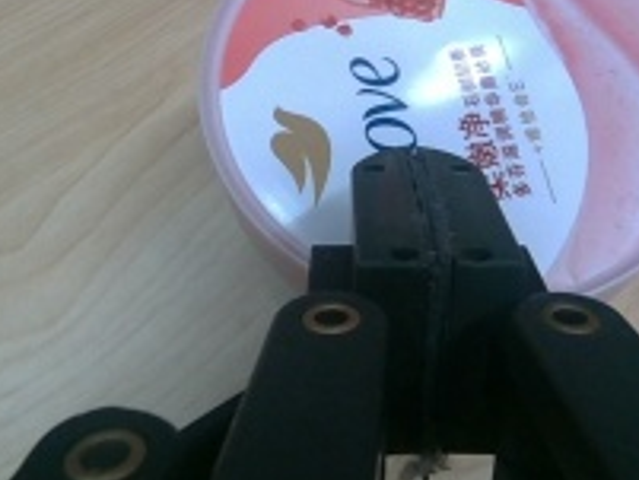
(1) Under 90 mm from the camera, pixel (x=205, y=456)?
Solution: Yes.
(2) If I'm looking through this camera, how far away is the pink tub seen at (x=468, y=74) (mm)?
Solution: 139 mm.
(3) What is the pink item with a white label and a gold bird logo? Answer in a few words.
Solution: A tub of Dove product
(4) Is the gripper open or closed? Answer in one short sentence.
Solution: The gripper is closed.
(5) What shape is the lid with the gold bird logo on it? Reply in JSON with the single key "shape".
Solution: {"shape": "round"}
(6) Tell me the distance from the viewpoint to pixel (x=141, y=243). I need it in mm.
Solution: 194 mm.
